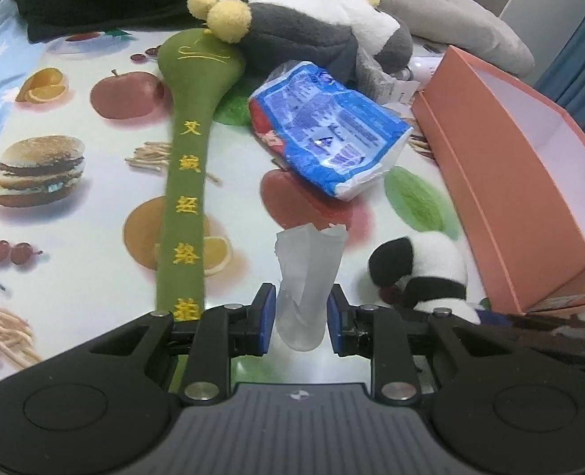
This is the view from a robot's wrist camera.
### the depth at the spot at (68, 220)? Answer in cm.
~21.0 cm

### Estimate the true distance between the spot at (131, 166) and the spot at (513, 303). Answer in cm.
~35.3 cm

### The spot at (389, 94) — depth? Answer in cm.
~37.5 cm

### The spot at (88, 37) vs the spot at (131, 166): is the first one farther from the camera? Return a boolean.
true

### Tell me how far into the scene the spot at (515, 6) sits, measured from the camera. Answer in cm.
~123.3 cm

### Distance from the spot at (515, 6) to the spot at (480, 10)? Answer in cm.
~86.3 cm

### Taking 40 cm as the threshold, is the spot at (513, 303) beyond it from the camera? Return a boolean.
false

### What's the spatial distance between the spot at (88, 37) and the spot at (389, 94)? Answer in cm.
~41.2 cm

